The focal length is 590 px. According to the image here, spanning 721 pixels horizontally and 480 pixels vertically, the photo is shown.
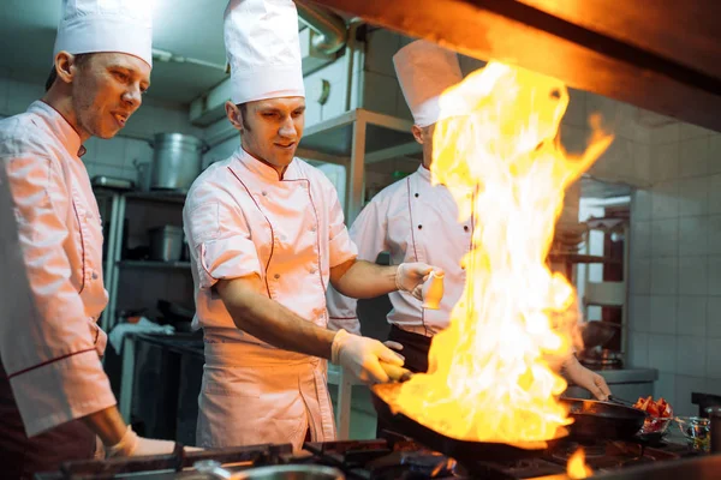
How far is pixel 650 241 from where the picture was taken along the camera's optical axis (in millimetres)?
3604

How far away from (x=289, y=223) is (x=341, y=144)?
1.35m

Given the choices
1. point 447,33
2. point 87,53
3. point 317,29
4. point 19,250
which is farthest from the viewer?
point 317,29

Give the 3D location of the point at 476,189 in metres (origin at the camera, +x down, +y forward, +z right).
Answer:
(-0.21, 2.42, 0.48)

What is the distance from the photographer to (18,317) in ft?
3.75

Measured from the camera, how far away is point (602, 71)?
1.12 meters

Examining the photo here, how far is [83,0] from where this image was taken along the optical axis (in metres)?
1.57

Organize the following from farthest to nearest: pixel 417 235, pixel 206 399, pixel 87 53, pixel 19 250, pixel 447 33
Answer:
pixel 417 235 > pixel 206 399 > pixel 87 53 > pixel 19 250 > pixel 447 33

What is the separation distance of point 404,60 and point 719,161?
1994mm

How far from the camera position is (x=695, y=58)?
1066 mm

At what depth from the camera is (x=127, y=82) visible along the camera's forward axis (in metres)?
1.49

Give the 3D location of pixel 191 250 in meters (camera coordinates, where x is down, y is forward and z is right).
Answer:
(0.03, 1.71, -0.49)

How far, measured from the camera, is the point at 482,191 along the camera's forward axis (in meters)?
2.22

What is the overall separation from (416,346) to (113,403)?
4.70 ft

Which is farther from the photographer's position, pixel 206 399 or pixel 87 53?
pixel 206 399

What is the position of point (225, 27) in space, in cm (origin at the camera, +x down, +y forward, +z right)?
(-73, 203, -47)

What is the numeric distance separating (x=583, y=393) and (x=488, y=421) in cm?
184

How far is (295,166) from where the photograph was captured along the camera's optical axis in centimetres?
204

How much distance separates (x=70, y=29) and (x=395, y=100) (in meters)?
2.25

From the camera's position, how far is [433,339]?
224 cm

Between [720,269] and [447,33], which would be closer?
[447,33]

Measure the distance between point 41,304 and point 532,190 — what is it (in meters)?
1.39

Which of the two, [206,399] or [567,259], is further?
[567,259]
